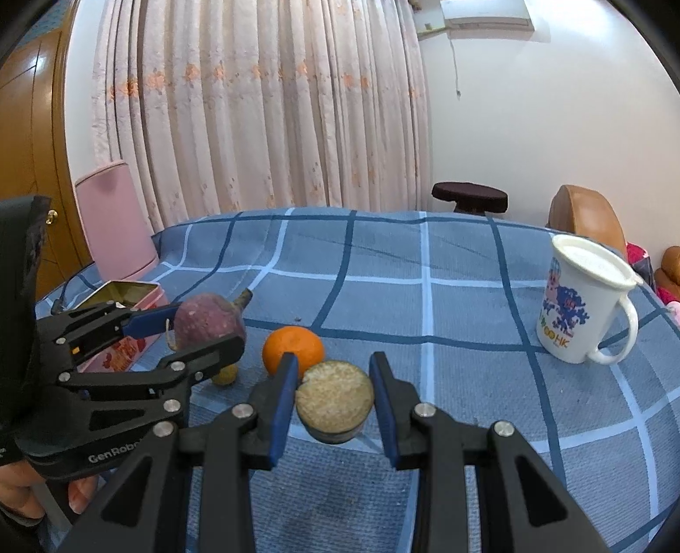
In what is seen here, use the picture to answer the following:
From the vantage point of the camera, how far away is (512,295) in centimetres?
26.8

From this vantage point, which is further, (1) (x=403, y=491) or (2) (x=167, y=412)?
(1) (x=403, y=491)

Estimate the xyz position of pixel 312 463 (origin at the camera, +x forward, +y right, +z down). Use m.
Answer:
(0.134, -0.016, 0.113)

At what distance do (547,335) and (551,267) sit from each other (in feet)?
0.21

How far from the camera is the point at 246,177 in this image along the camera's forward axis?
3.927ft

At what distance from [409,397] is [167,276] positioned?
443mm

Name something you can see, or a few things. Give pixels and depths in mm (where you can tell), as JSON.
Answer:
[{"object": "small yellowish fruit", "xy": [226, 373]}, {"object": "orange", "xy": [293, 350]}, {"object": "dark stool", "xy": [468, 196], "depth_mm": 1698}, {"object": "white mug", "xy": [580, 304]}, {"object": "flat-topped brown fruit", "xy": [334, 400], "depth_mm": 96}]

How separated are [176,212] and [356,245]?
958 mm

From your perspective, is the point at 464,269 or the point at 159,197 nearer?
the point at 464,269

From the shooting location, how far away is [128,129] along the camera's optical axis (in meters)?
0.67

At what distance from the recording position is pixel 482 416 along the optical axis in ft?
0.49

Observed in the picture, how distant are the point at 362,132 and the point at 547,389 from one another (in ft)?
5.84

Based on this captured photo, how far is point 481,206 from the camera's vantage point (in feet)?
5.58

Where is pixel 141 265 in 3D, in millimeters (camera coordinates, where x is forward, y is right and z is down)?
(404, -372, -27)

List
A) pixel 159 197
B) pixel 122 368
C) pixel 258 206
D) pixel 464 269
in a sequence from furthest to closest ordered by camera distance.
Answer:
pixel 258 206, pixel 159 197, pixel 464 269, pixel 122 368

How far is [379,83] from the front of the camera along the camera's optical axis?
159.2cm

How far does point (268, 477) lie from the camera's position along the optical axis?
0.12 m

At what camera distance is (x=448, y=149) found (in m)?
2.14
